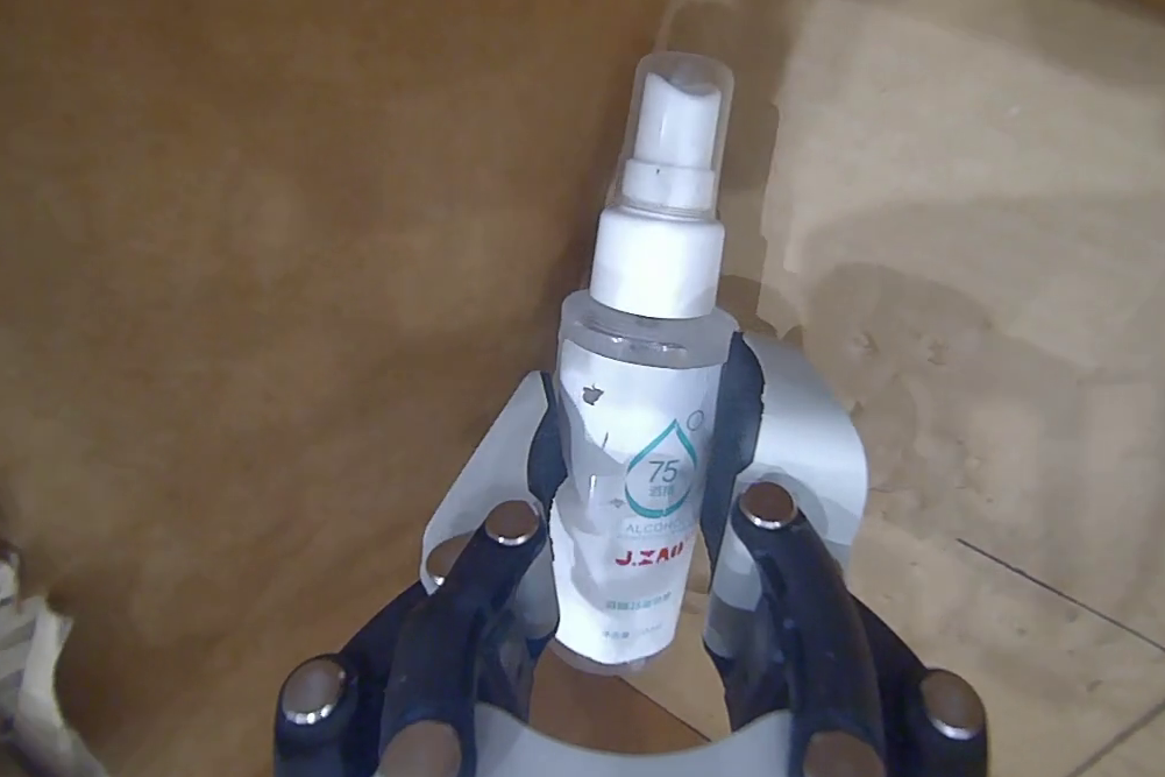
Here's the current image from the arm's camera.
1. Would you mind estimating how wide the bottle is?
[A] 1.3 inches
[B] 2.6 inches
A
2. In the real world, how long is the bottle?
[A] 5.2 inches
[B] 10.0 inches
A
